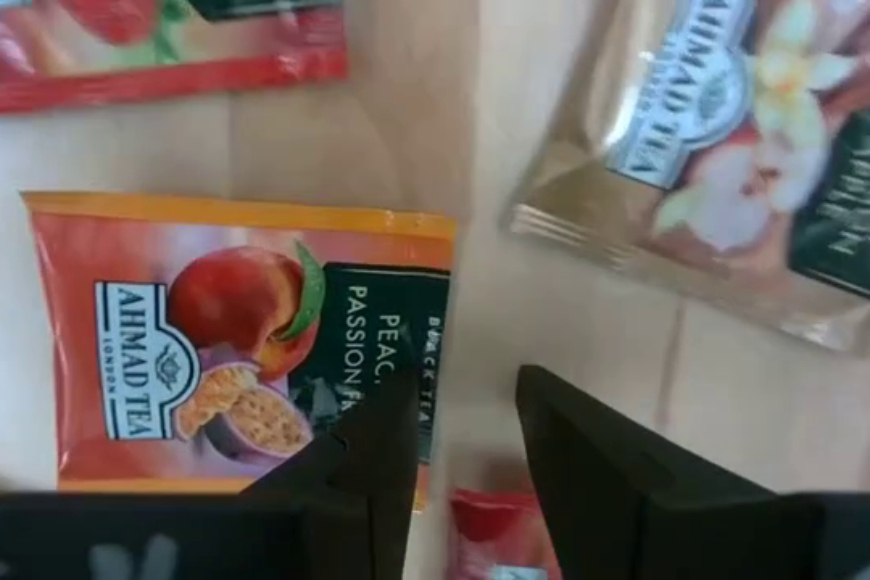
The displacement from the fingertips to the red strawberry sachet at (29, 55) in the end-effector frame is 7 centimeters to the left, 6 centimeters up and 0 centimeters back.
